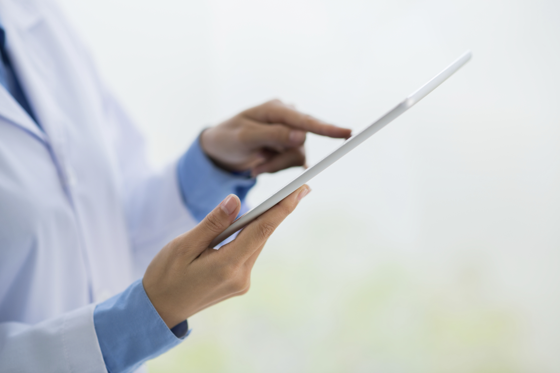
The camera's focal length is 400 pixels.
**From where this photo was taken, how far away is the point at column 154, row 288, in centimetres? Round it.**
approx. 34 cm

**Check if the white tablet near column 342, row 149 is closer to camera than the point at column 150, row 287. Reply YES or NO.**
YES

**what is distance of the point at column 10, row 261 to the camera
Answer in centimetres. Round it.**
approx. 38 cm

